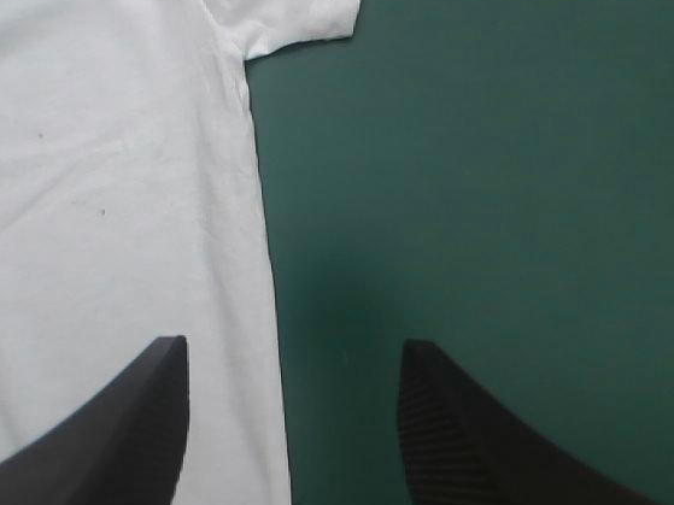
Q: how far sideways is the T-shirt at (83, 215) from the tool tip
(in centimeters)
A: 10.7cm left
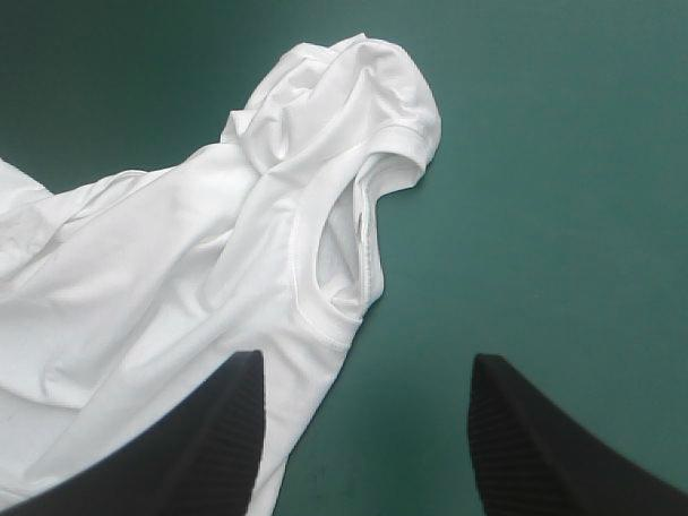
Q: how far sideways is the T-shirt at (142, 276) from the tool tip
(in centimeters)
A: 16.0cm left
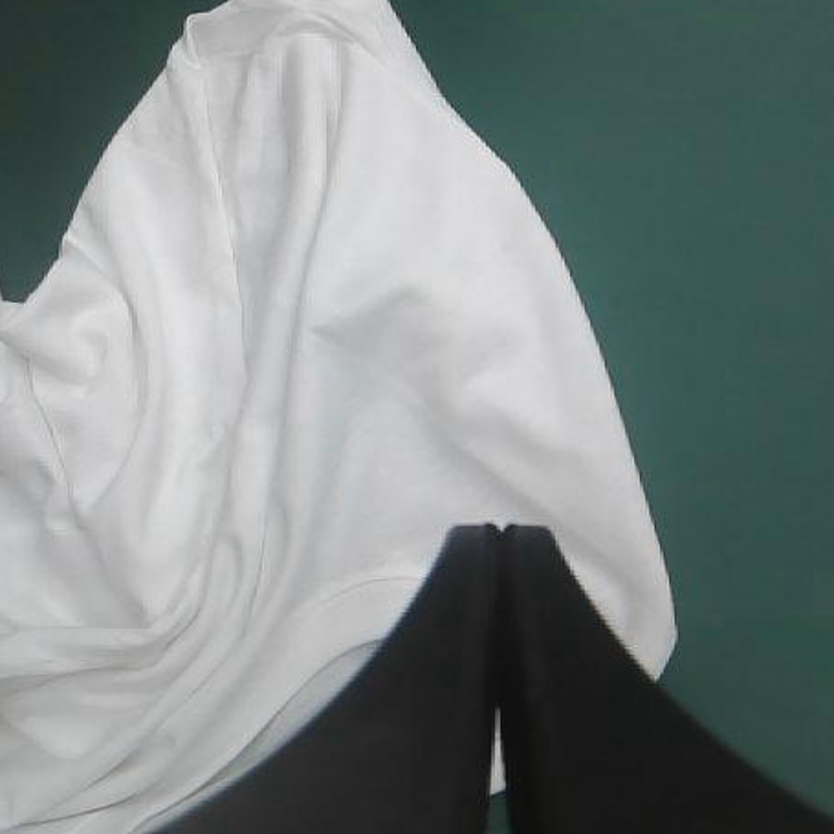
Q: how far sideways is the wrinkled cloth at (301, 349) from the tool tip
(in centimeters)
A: 7.5cm left
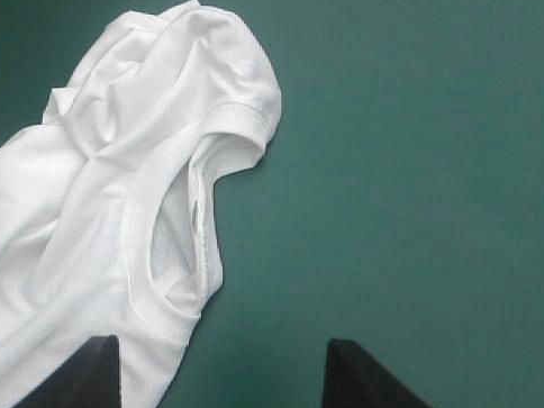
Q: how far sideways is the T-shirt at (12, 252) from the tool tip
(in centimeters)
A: 13.9cm left
